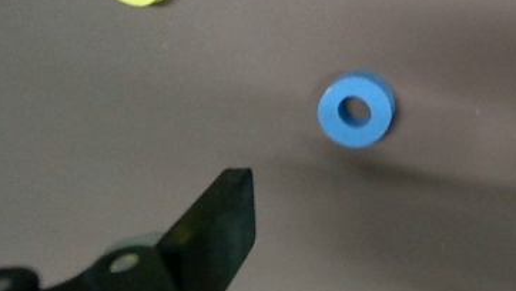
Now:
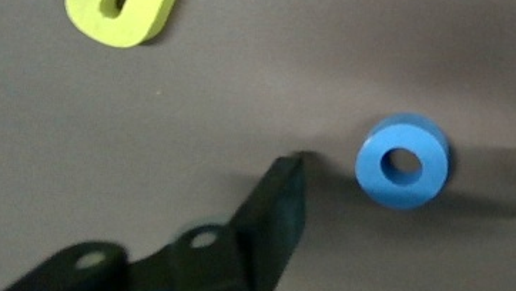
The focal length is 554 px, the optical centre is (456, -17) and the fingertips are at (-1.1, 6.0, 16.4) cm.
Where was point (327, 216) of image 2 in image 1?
[293, 150]
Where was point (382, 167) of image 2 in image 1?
[339, 111]
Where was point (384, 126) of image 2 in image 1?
[343, 77]
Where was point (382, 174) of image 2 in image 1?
[338, 117]
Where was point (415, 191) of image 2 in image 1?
[364, 133]
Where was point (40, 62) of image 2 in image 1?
[73, 15]
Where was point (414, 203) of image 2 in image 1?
[362, 142]
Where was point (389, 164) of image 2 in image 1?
[344, 109]
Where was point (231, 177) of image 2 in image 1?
[219, 116]
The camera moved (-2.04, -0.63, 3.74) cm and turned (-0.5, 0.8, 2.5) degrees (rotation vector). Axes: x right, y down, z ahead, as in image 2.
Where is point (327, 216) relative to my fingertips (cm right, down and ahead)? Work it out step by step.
Match in image 1: (293, 150)
Lens distortion: small
With the camera's turn undone = (293, 150) rotated by (0.5, -0.8, -2.5) degrees = (292, 153)
Parallax in y = 153 - 216 = -63 px
Pixels from centre = 153 - (-17) = 170 px
Depth = (focal length × move down - pixels from centre × move ahead) / parallax = (554 × (-0.63) - 170 × 3.74) / (-63) = (-349.02 - 635.8) / (-63) = -984.82 / (-63) = 15.6 cm
Right of the camera = (x - centre x) × depth / focal length = (327 - 456) × 15.6 / 554 = -3.6 cm
Down from the camera = (y - centre y) × depth / focal length = (216 - (-17)) × 15.6 / 554 = 6.6 cm
Offset = (right, down, depth) - fingertips = (-3.6, 6.6, 15.6) - (-1.1, 6.0, 16.4) = (-2.5, 0.6, -0.8) cm
Between the fingers? maybe
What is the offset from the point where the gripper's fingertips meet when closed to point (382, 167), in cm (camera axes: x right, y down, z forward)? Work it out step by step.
Match in image 1: (339, 111)
Lens distortion: small
With the camera's turn undone = (339, 111) rotated by (0.5, -0.8, -2.5) degrees = (337, 111)
Parallax in y = 111 - 167 = -56 px
Pixels from centre = 111 - (-17) = 128 px
Depth = (focal length × move down - pixels from centre × move ahead) / parallax = (554 × (-0.63) - 128 × 3.74) / (-56) = (-349.02 - 478.72) / (-56) = -827.74 / (-56) = 14.8 cm
Right of the camera = (x - centre x) × depth / focal length = (382 - 456) × 14.8 / 554 = -2.0 cm
Down from the camera = (y - centre y) × depth / focal length = (167 - (-17)) × 14.8 / 554 = 4.9 cm
Offset = (right, down, depth) - fingertips = (-2.0, 4.9, 14.8) - (-1.1, 6.0, 16.4) = (-0.9, -1.1, -1.6) cm
Between the fingers? maybe
